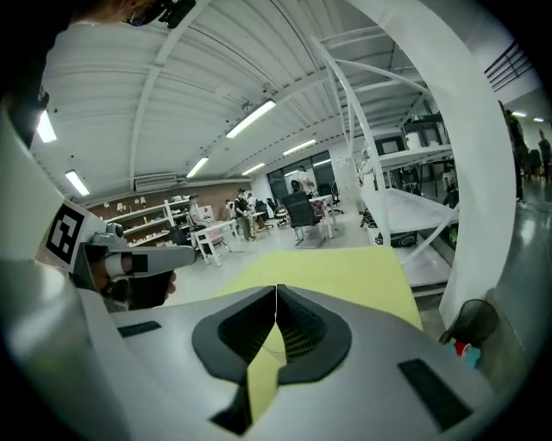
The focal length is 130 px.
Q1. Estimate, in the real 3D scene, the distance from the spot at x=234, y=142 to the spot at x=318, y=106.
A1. About 2.38 m.

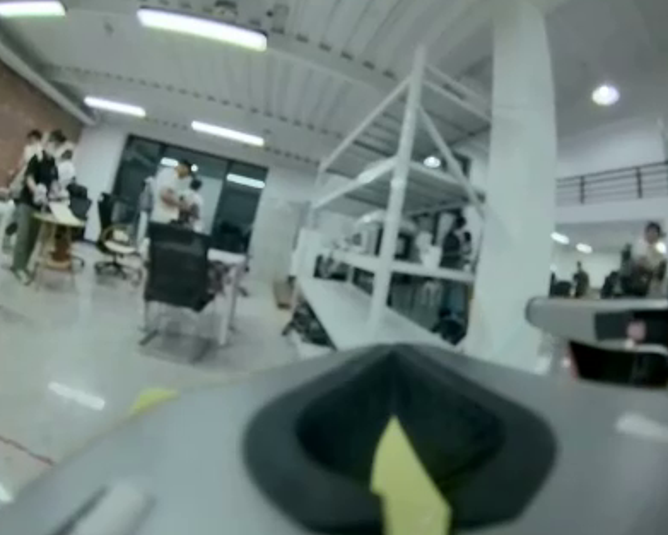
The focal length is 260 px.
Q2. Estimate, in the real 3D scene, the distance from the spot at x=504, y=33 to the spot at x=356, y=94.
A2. About 2.15 m.

